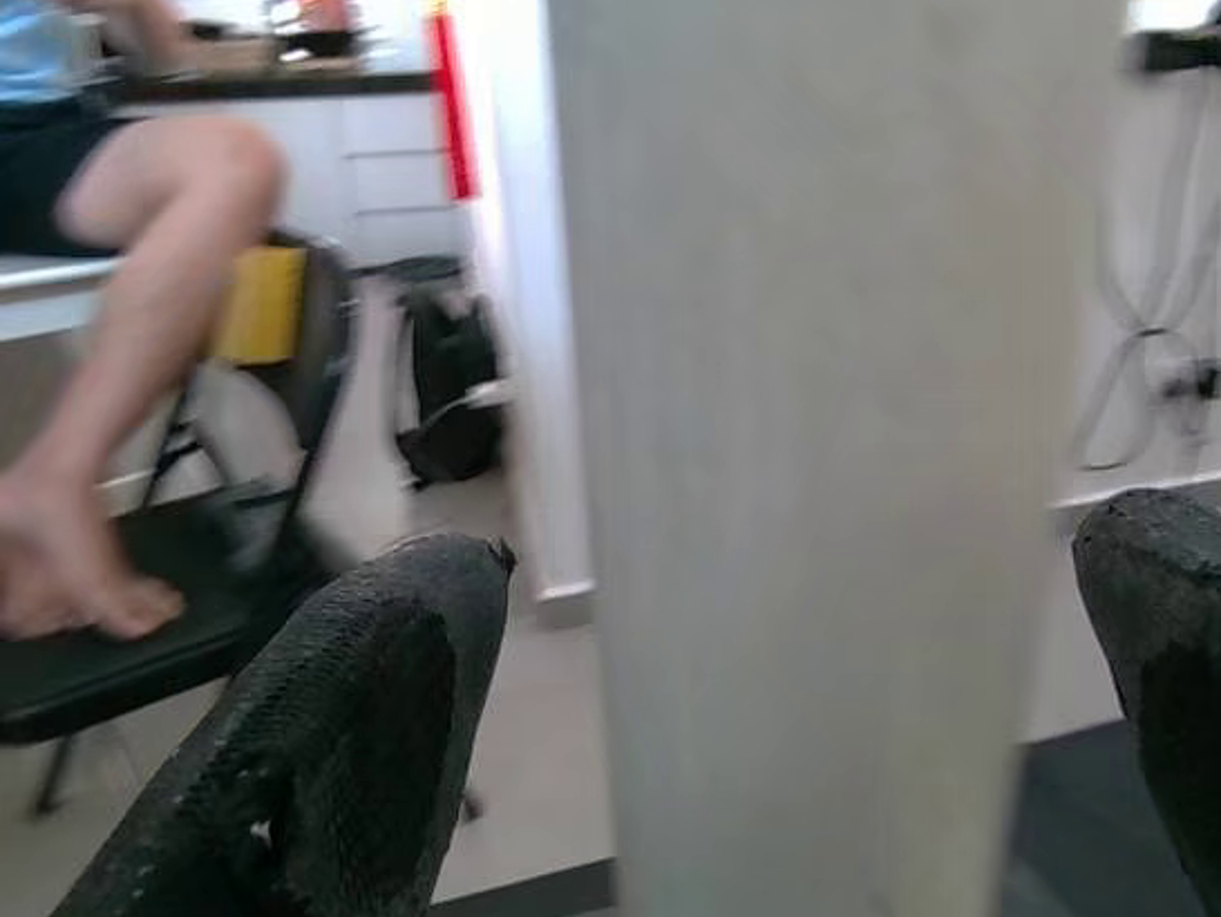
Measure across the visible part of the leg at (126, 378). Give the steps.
Real size ≈ 48.7 cm
Endpoints: (72, 601), (190, 119)
Apparent size = √((190 - 72)² + (601 - 119)²) = 496 px
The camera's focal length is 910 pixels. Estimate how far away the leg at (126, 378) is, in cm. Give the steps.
Depth = focal length × real size / apparent size = 910 × 48.7 / 496 = 89.3 cm
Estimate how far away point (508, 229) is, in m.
1.134
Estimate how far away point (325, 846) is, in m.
0.065
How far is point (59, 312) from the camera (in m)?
0.899
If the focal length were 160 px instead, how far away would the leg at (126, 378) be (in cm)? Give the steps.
Depth = focal length × real size / apparent size = 160 × 48.7 / 496 = 15.7 cm
